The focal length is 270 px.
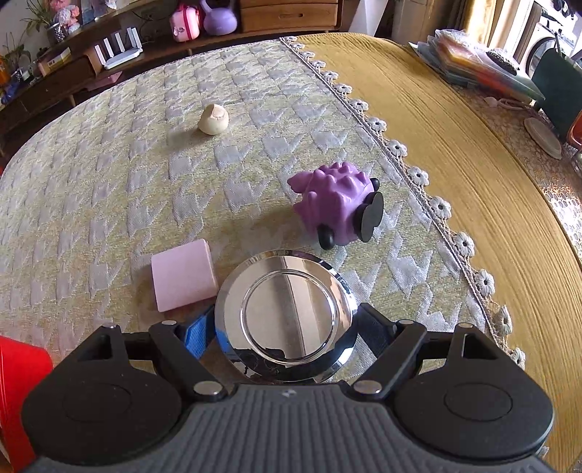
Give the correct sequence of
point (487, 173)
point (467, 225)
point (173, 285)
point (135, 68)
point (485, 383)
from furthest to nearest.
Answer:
point (135, 68)
point (487, 173)
point (467, 225)
point (173, 285)
point (485, 383)

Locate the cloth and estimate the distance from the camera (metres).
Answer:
(418, 177), 0.213 metres

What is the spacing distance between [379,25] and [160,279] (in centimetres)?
181.5

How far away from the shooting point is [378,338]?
109 mm

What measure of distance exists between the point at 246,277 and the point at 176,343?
0.058m

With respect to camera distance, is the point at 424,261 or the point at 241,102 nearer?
the point at 424,261

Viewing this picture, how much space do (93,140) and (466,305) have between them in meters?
0.416

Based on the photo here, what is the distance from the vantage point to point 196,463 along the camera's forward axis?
36mm

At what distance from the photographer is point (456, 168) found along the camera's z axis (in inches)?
8.68

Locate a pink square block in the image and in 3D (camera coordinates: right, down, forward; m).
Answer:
(182, 275), at (-0.068, 0.021, 0.167)

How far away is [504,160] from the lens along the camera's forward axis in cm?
23.1

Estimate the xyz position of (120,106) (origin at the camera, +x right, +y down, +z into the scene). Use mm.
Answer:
(-225, -184, 284)

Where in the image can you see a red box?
(18, 382)

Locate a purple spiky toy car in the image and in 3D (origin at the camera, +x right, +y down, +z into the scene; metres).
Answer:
(337, 207), at (0.028, -0.019, 0.150)

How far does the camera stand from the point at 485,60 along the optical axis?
0.268m

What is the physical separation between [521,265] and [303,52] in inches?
14.70

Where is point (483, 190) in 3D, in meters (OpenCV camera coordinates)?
(0.188, -0.050, 0.209)

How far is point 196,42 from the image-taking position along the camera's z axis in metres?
1.073

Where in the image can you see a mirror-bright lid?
(286, 309)

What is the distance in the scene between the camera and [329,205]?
0.153m

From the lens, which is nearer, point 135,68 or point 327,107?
point 327,107

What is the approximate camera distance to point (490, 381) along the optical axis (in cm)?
5.0
